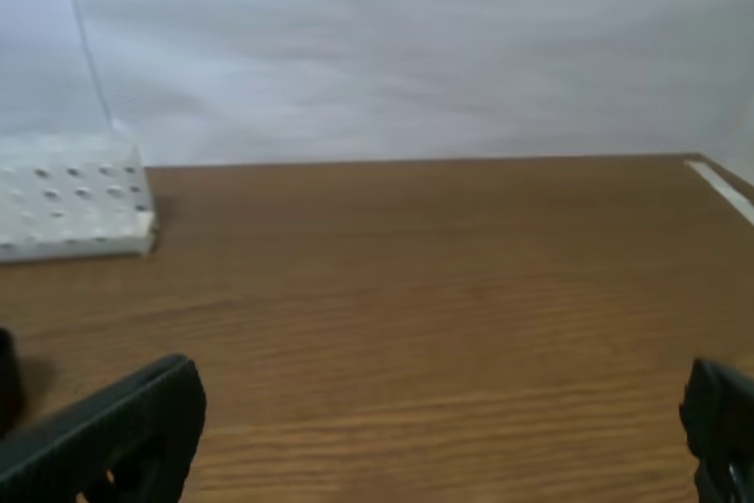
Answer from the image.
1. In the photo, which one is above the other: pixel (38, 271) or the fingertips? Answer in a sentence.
In the photo, pixel (38, 271) is above the fingertips.
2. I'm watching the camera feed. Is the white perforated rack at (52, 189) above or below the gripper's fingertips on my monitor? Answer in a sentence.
In the photo, the white perforated rack at (52, 189) is above the gripper's fingertips.
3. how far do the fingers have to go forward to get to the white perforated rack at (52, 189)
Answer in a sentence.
To be level with the white perforated rack at (52, 189), the gripper must still advance 25.1 centimeters.
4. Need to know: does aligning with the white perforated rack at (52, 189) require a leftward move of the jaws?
Yes
